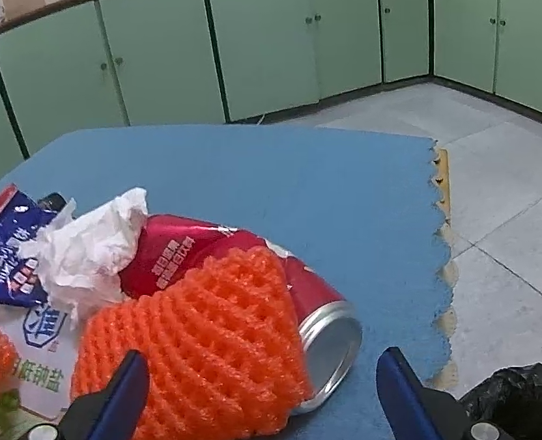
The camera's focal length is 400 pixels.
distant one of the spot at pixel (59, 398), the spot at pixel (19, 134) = spot at pixel (19, 134)
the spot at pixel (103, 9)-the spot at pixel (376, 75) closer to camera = spot at pixel (103, 9)
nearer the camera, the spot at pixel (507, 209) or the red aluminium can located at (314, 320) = red aluminium can located at (314, 320)
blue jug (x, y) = Not in the image
